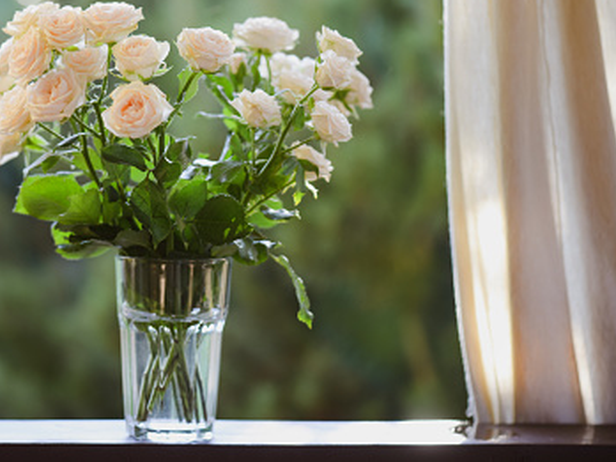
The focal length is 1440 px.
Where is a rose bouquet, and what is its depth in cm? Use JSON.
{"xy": [133, 144], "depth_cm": 114.4}
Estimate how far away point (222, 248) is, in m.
1.150
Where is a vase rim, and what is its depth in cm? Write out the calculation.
Position in the image: (172, 259)
Opposite edges: (115, 255), (229, 261)
Size in pixels = √((229 − 115)² + (261 − 255)²) = 114 px
Real size ≈ 9.0 cm
Distance = focal length × real size ÷ size in pixels = 1440 × 9.0 ÷ 114 = 113.7 cm
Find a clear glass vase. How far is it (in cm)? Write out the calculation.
Position in the image: (170, 344)
Opposite edges: (169, 441), (174, 261)
Size in pixels = √((174 − 169)² + (441 − 261)²) = 180 px
Real size ≈ 14.4 cm
Distance = focal length × real size ÷ size in pixels = 1440 × 14.4 ÷ 180 = 115.2 cm
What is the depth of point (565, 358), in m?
1.218
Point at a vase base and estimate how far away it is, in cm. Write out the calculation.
Position in the image: (170, 434)
Opposite edges: (128, 432), (211, 436)
Size in pixels = √((211 − 128)² + (436 − 432)²) = 83 px
Real size ≈ 6.8 cm
Distance = focal length × real size ÷ size in pixels = 1440 × 6.8 ÷ 83 = 118.0 cm
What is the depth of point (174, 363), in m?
1.147
